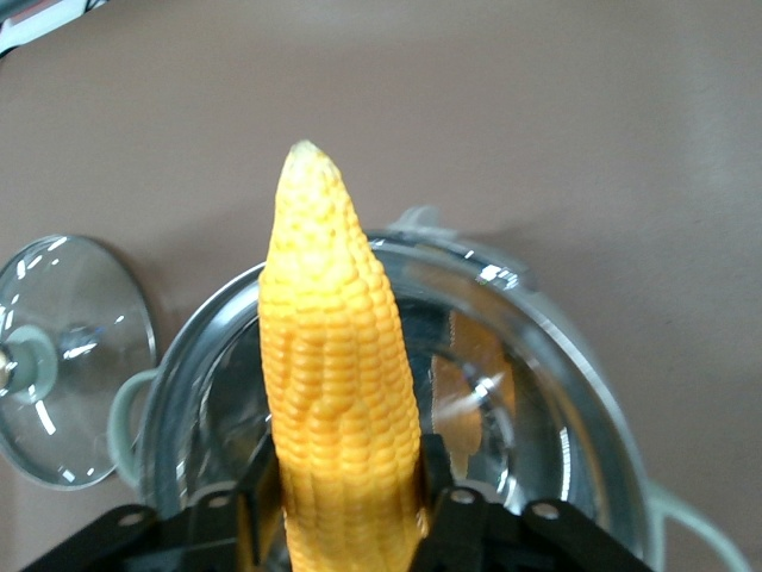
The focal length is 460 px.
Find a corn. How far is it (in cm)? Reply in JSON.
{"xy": [339, 405], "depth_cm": 12.6}
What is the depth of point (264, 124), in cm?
36.3
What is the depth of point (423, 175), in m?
0.324
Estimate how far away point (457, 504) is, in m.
0.112
